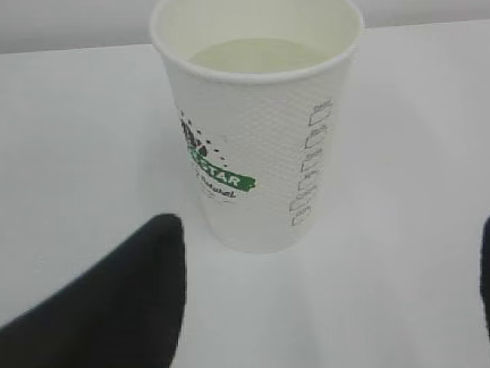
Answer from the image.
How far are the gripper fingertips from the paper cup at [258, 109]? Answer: 0.095 m
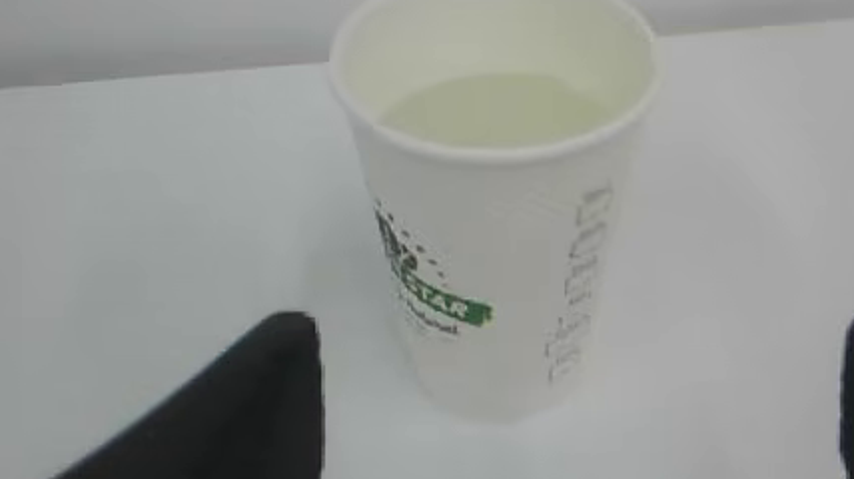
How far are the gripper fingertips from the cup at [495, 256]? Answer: 0.128 m
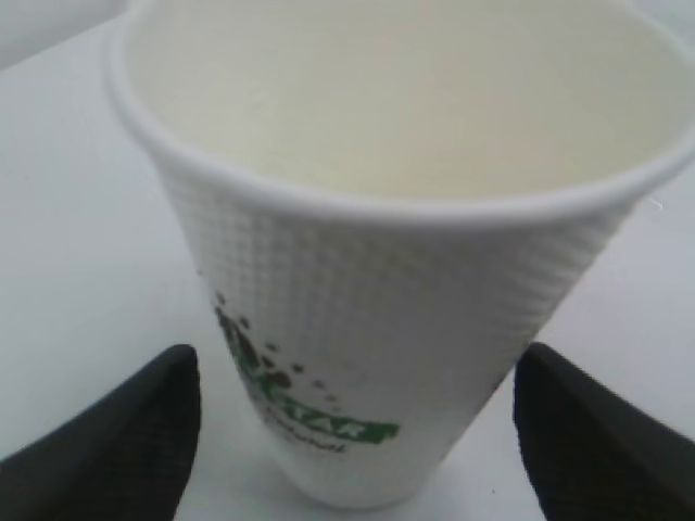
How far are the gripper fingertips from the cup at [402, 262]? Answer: 0.060 m
